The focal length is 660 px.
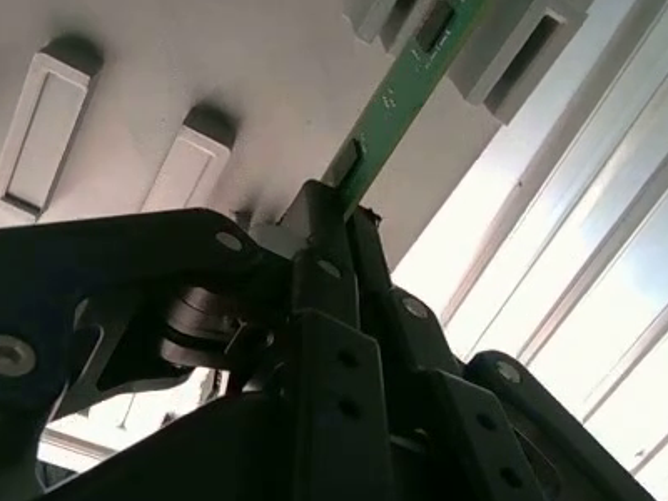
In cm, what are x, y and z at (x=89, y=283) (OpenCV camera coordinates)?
(-3.4, 0.5, 8.9)

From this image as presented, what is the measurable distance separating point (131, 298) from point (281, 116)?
0.127 m

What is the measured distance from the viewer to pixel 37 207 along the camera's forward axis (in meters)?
0.217

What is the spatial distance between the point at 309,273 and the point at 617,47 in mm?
146

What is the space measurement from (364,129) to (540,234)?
104 mm

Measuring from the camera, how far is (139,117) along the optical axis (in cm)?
21.1

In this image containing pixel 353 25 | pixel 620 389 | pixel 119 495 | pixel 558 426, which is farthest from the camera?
pixel 620 389

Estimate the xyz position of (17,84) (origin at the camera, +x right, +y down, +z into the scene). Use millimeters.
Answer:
(-101, -53, 205)

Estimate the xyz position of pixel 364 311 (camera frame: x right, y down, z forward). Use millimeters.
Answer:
(6, 12, 129)

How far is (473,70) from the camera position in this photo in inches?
7.53

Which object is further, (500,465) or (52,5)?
(52,5)

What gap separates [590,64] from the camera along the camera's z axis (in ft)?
0.703

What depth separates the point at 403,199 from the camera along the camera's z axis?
0.750ft

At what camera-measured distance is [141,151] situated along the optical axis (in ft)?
0.710

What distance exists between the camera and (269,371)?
99 millimetres

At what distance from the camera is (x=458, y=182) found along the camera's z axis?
22.7 centimetres

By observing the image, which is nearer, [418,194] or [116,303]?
[116,303]

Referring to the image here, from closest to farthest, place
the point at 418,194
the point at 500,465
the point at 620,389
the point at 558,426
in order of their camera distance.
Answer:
the point at 500,465, the point at 558,426, the point at 418,194, the point at 620,389

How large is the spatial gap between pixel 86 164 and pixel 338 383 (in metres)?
0.162

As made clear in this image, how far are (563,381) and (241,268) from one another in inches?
8.03

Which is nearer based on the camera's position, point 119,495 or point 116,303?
point 119,495

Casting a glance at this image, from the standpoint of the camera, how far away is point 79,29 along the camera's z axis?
7.75 inches
